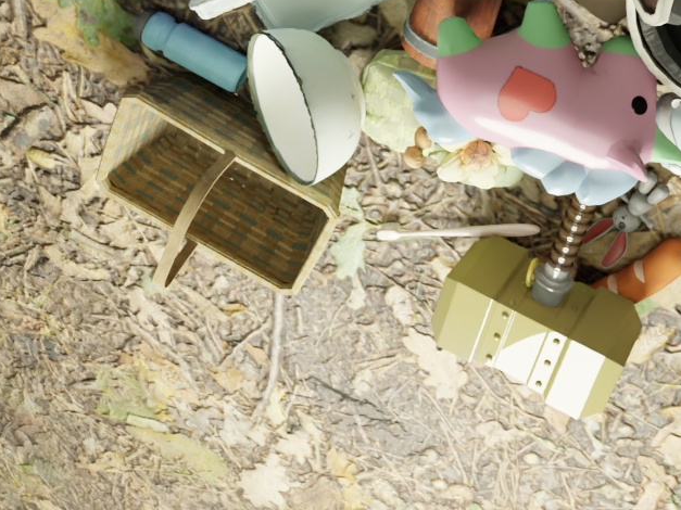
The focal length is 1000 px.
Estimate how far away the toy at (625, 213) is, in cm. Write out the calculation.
Edges: (581, 243), (657, 172)
Real size across the line of sight ≈ 10.3 cm
Apparent size = √((657 − 581)² + (243 − 172)²) = 104 px
Depth = focal length × real size ÷ apparent size = 1000 × 10.3 ÷ 104 = 99.0 cm
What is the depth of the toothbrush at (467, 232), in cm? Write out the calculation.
Edges: (374, 235), (540, 229)
Real size across the line of sight ≈ 17.8 cm
Apparent size = √((540 − 374)² + (235 − 229)²) = 166 px
Depth = focal length × real size ÷ apparent size = 1000 × 17.8 ÷ 166 = 107.2 cm
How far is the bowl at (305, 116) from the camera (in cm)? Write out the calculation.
Edges: (305, 29), (305, 184)
Real size across the line of sight ≈ 14.8 cm
Apparent size = 184 − 29 = 155 px
Depth = focal length × real size ÷ apparent size = 1000 × 14.8 ÷ 155 = 95.5 cm
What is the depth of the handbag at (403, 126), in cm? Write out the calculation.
Edges: (377, 52), (511, 187)
Real size across the line of sight ≈ 17.9 cm
Apparent size = √((511 − 377)² + (187 − 52)²) = 190 px
Depth = focal length × real size ÷ apparent size = 1000 × 17.9 ÷ 190 = 94.2 cm
